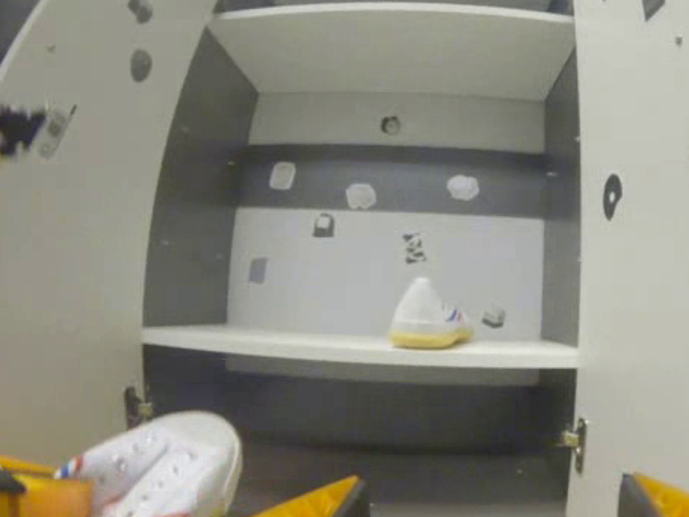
Which is more close to camera, point (x=423, y=489) or the lone grey shoe cabinet at pixel (x=408, y=70)?
Point (x=423, y=489)
Camera-wise, point (x=262, y=135) or point (x=585, y=328), which is closer?
Point (x=585, y=328)
Compare point (x=95, y=248) with point (x=648, y=77): which one is closer to the camera?
Point (x=648, y=77)
What's the z-distance of point (x=615, y=148) from the camera?
35.3 cm
